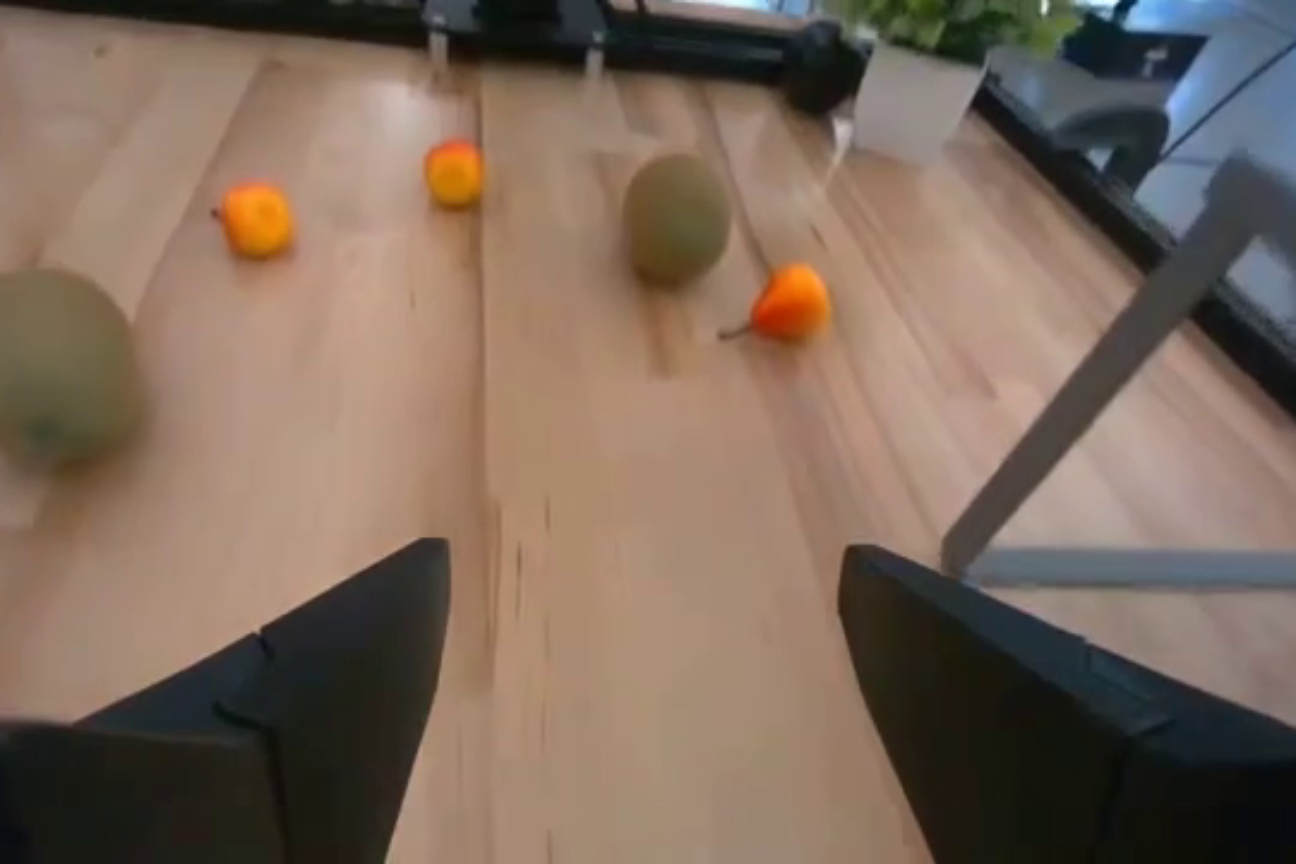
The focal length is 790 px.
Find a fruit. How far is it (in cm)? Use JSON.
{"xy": [37, 356], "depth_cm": 22.7}
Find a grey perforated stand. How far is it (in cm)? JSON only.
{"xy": [1263, 205], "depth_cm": 16.5}
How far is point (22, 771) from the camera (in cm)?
3.5
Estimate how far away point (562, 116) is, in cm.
49.3
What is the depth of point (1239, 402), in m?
0.376
